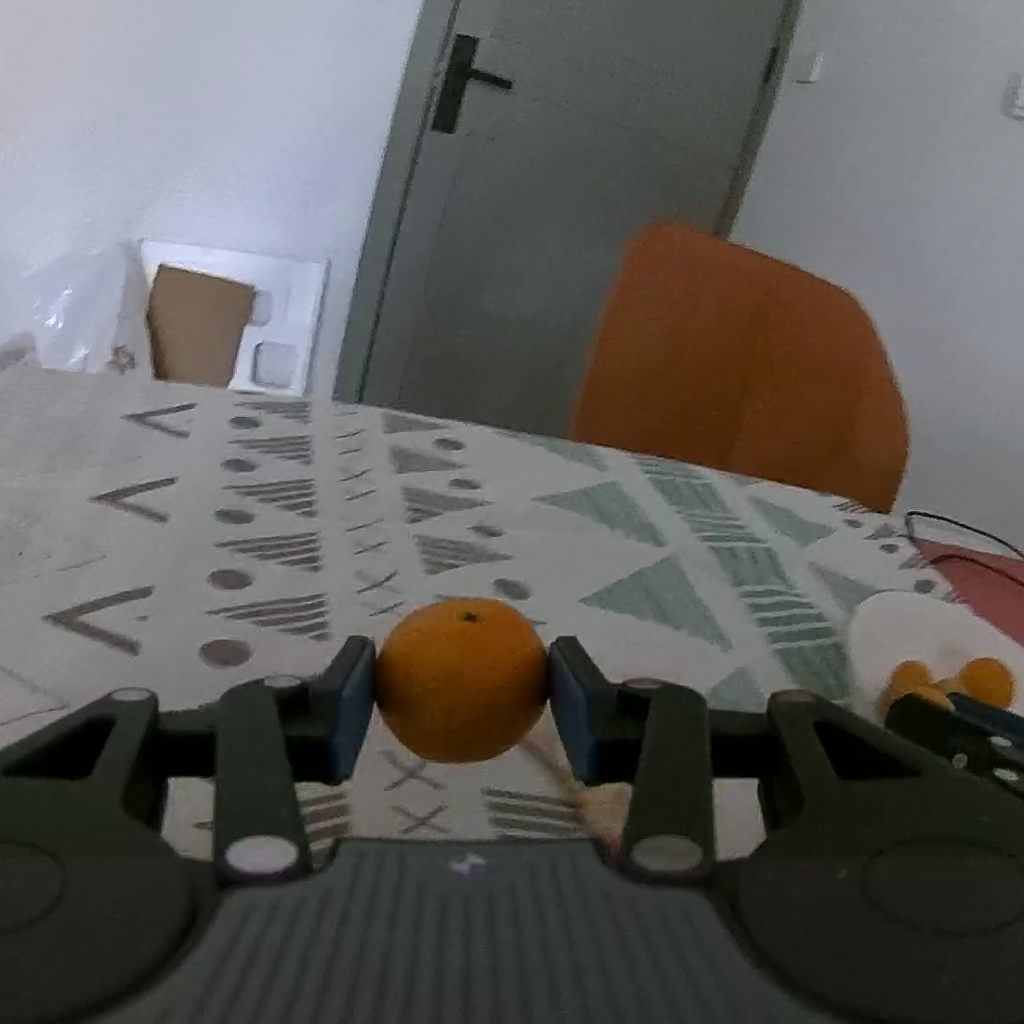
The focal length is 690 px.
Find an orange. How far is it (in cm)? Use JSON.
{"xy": [460, 671], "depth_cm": 12.5}
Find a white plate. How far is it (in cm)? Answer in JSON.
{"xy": [893, 629], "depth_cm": 32.6}
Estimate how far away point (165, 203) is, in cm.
140.7
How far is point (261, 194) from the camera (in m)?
1.441
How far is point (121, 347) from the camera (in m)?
1.353
